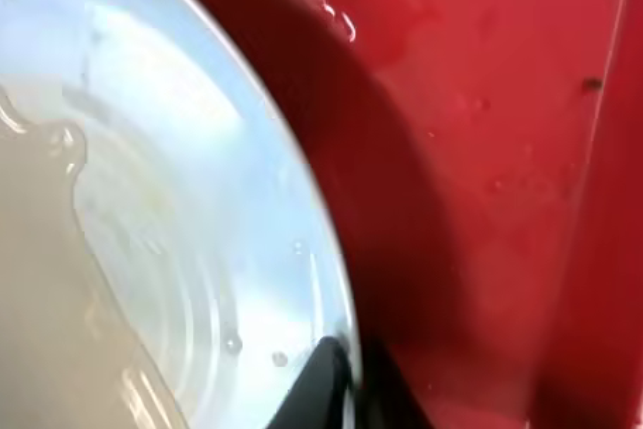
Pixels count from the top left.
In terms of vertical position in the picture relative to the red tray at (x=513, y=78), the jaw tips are further down.
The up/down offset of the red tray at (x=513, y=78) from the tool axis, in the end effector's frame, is 5.6 cm up.
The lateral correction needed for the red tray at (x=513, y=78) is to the right.
